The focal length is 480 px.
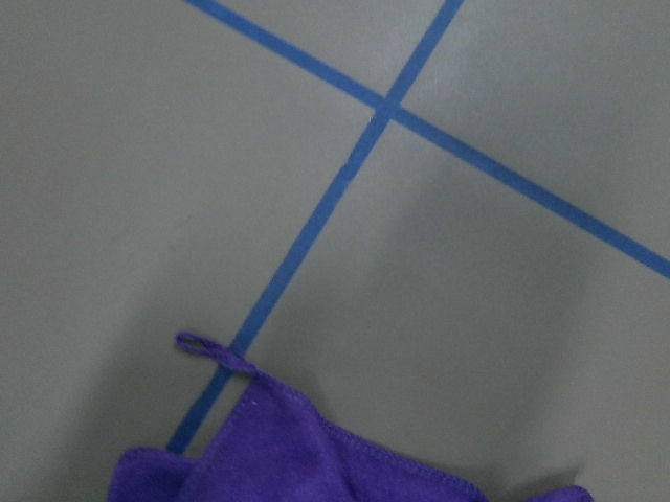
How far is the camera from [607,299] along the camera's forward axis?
0.938ft

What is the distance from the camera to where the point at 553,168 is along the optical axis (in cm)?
29.4

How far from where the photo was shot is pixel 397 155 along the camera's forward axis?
0.29m

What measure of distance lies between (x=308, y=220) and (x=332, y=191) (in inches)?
0.87

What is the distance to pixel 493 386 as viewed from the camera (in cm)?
27.6

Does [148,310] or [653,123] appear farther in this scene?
[653,123]

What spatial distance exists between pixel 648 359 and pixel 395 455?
15.9 centimetres

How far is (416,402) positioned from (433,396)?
0.42 inches

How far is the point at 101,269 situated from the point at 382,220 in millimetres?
162

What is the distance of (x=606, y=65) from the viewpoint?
1.000ft

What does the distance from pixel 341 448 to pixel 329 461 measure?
1.1cm

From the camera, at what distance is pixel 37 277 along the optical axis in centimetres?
26.8

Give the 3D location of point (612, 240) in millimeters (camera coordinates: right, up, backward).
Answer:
(166, 6, -290)

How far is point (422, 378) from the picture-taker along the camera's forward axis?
27.4 cm

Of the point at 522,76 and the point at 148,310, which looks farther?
the point at 522,76

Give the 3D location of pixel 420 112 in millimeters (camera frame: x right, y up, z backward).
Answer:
(51, 83, -293)

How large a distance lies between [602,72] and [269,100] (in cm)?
20.9

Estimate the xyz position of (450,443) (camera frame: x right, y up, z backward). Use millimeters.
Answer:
(64, -109, -271)

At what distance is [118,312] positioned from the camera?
26.9 centimetres

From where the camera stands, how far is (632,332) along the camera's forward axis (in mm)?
284
